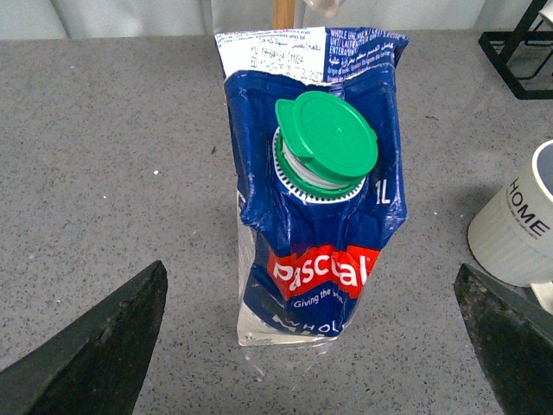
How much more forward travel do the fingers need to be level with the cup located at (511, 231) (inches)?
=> 5.2
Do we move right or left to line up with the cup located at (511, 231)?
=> right
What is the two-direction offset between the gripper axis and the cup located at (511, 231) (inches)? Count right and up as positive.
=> [6.4, -2.8]
